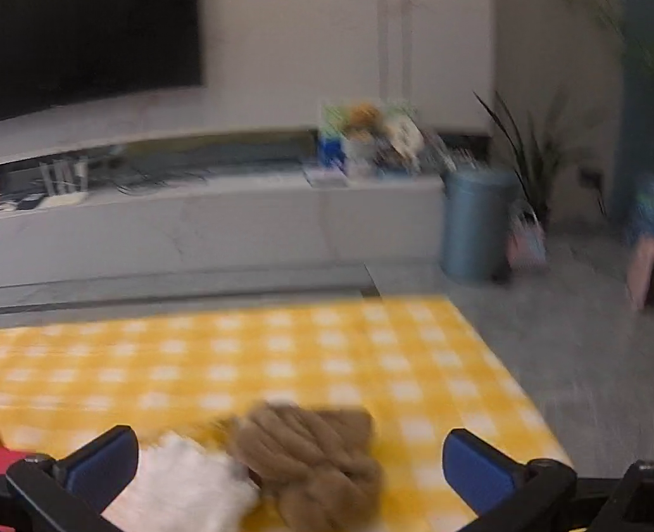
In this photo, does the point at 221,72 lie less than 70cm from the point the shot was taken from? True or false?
false
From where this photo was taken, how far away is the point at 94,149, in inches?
68.8in.
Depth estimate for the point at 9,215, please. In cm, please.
It's 156.9cm away.
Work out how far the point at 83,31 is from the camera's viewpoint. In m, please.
About 1.474m.
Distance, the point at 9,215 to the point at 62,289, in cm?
Close to 39.1cm.
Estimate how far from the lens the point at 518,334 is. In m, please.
Roughly 1.332m.
